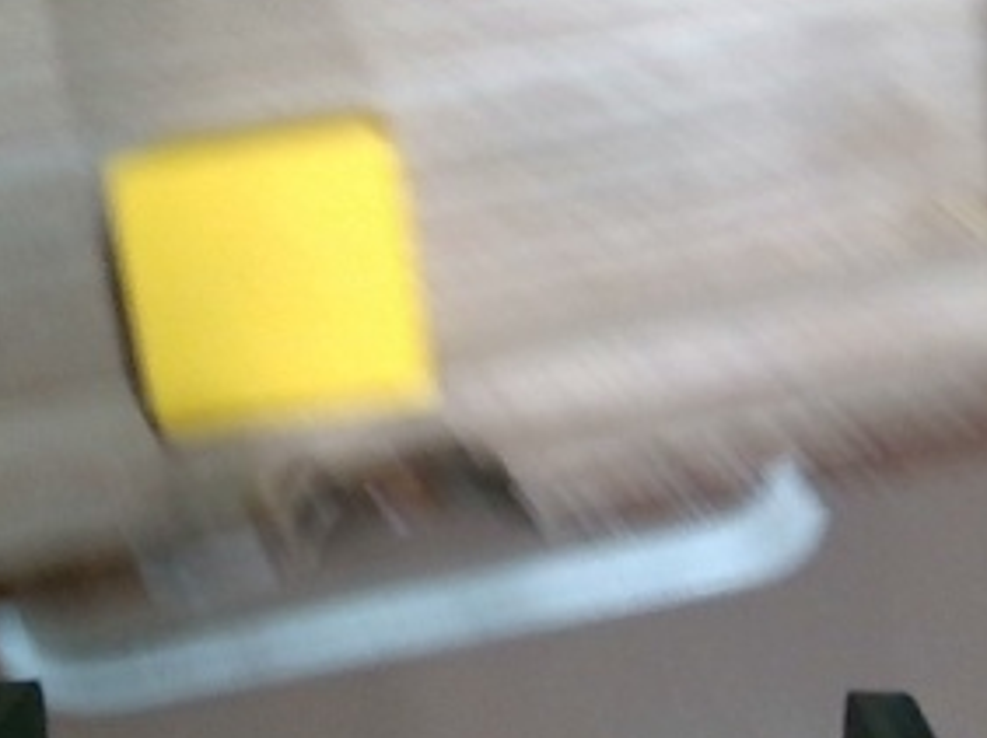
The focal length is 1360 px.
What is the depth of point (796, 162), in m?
0.292
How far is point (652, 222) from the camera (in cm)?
29.0
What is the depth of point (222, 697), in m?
0.421
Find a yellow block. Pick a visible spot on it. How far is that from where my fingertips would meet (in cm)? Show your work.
Where the fingertips would meet: at (458, 725), depth ≈ 16.4 cm
Yellow block: at (271, 288), depth ≈ 25.0 cm
Ahead = object depth - fingertip depth = 25.0 - 16.4 = 8.6 cm
Right of the fingertips ≈ -4.0 cm
Down from the fingertips ≈ -4.9 cm
Total distance = √(ahead² + right² + down²) = √(8.6² + (-4.0)² + (-4.9)²) = 10.7 cm
